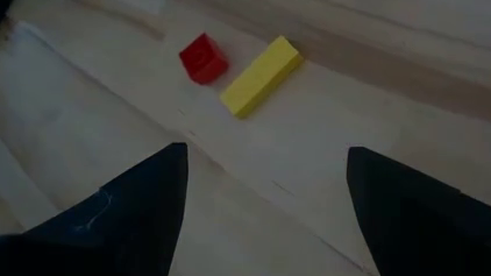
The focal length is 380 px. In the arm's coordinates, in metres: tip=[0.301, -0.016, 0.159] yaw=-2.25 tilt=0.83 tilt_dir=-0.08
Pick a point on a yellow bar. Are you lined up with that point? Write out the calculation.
Yellow bar: pixel (261, 76)
Going straight down, the gripper lands at: (389, 186)
Error right in the image ~ -0.085 m
Error up in the image ~ 0.088 m
Image right, in the arm's axes = (cos(yaw), sin(yaw)) = (cos(-2.25), sin(-2.25)) = (-0.628, -0.778)
Image up, in the arm's axes = (-sin(yaw), cos(yaw)) = (0.778, -0.628)
Move = error right * image right + error up * image up = -0.085 * (-0.628, -0.778) + 0.088 * (0.778, -0.628) = (0.122, 0.011) m
Target = tip + move = (0.301, -0.016) + (0.122, 0.011) = (0.423, -0.005) m
Distance to move = sqrt(0.122**2 + 0.011**2) = 0.122 m
Lined up (within 0.02 m)? 0.122 >= 0.02, so no
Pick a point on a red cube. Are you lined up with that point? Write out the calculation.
Red cube: pixel (204, 57)
Going straight down, the gripper lands at: (389, 186)
Error right in the image ~ -0.137 m
Error up in the image ~ 0.112 m
Image right, in the arm's axes = (cos(yaw), sin(yaw)) = (cos(-2.25), sin(-2.25)) = (-0.628, -0.778)
Image up, in the arm's axes = (-sin(yaw), cos(yaw)) = (0.778, -0.628)
Move = error right * image right + error up * image up = -0.137 * (-0.628, -0.778) + 0.112 * (0.778, -0.628) = (0.173, 0.036) m
Target = tip + move = (0.301, -0.016) + (0.173, 0.036) = (0.474, 0.020) m
Distance to move = sqrt(0.173**2 + 0.036**2) = 0.177 m
Lined up (within 0.02 m)? 0.177 >= 0.02, so no
